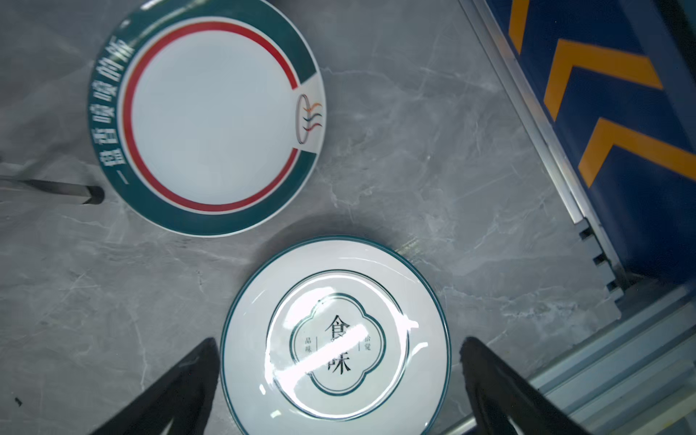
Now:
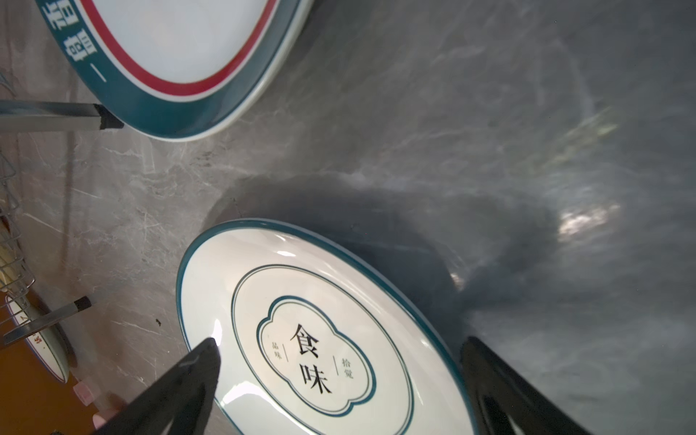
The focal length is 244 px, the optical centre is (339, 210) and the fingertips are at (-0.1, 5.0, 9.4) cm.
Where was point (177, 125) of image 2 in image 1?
[187, 225]
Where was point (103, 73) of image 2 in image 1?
[127, 179]
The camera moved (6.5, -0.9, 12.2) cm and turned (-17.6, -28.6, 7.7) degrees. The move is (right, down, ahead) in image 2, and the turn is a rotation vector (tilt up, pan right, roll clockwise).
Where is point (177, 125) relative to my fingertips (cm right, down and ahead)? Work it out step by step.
Same point in image 1: (187, 225)
Lens distortion: small
With the camera's turn undone = (187, 225) rotated by (17.6, 28.6, -7.7) degrees = (322, 161)
Disparity in x = 322 - 177 = 145 px
Pixels from centre = 322 - 339 = -17 px
Depth = (focal length * move right - pixels from centre * move ahead) / disparity = (244 * 6.5 - (-17) * 12.2) / 145 = (1586 - (-207.4)) / 145 = 1793.4 / 145 = 12.4 cm
Right of the camera: about -8.2 cm
Down from the camera: about -4.0 cm
Offset = (right, down, depth) - fingertips = (-8.2, -4.0, 12.4) - (-0.1, 5.0, 9.4) = (-8.1, -9.0, 3.0) cm
Between the fingers? no
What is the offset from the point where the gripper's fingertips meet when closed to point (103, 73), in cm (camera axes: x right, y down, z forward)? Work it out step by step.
Same point in image 1: (127, 179)
Lens distortion: small
With the camera's turn undone = (127, 179) rotated by (17.6, 28.6, -7.7) degrees = (273, 131)
Disparity in x = 273 - 103 = 170 px
Pixels from centre = 273 - 339 = -66 px
Depth = (focal length * move right - pixels from centre * move ahead) / disparity = (244 * 6.5 - (-66) * 12.2) / 170 = (1586 - (-805.2)) / 170 = 2391.2 / 170 = 14.1 cm
Right of the camera: about -13.6 cm
Down from the camera: about -7.4 cm
Offset = (right, down, depth) - fingertips = (-13.6, -7.4, 14.1) - (-0.1, 5.0, 9.4) = (-13.5, -12.4, 4.7) cm
Between the fingers? no
